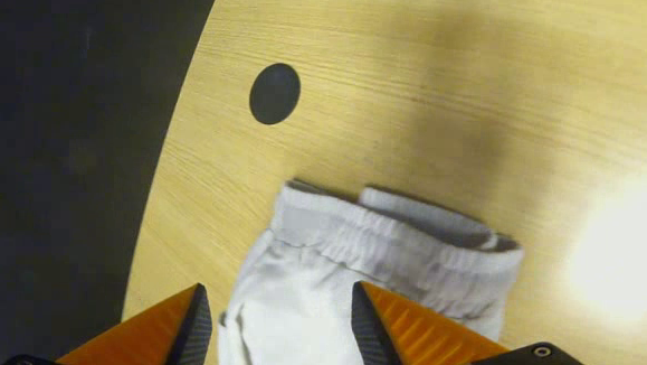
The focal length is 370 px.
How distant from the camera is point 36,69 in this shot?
0.20 m

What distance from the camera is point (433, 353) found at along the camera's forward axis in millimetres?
97

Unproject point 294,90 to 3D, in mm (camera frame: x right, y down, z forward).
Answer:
(-25, -93, 308)

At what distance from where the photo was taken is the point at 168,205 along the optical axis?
1.319 feet

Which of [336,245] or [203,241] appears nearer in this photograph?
[336,245]

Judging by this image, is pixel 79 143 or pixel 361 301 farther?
pixel 79 143

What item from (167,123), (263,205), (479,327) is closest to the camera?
(479,327)

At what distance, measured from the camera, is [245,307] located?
0.25 m

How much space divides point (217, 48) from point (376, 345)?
1.250 feet

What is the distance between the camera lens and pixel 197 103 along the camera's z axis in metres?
0.38

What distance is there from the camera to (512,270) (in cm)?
19.2

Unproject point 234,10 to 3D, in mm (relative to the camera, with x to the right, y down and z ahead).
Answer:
(-100, -228, 364)

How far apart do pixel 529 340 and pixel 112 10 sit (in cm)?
44.1

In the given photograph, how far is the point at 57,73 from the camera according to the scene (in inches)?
8.82

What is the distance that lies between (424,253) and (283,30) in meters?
0.27

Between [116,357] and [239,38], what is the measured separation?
363 mm

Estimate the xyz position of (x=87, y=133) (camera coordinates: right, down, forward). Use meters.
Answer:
(-0.222, -0.047, 0.281)

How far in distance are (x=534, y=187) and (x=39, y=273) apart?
1.501 feet

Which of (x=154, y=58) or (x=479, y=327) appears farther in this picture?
(x=154, y=58)

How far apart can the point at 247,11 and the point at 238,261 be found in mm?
305

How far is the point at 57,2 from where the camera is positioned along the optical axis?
0.614ft

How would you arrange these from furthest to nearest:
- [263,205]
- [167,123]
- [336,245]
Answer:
[167,123] → [263,205] → [336,245]

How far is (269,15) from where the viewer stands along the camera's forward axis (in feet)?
1.09
